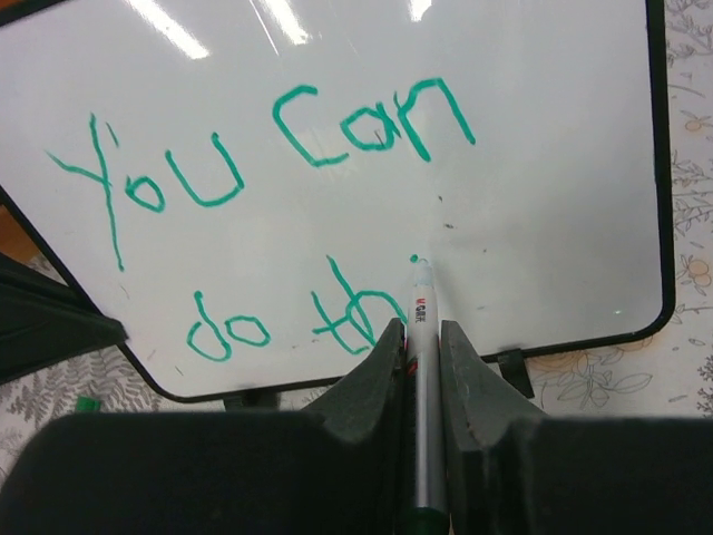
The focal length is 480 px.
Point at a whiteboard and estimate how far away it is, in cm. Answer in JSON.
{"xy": [238, 147], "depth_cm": 20.2}
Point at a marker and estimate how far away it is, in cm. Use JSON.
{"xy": [432, 501], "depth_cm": 8.2}
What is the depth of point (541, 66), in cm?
17.2
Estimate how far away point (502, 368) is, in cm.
24.5
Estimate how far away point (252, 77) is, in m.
0.186
